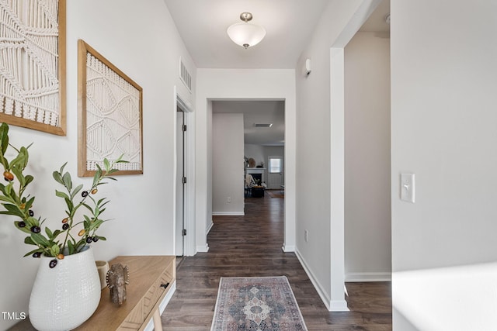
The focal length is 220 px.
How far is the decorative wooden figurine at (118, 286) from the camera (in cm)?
79.8
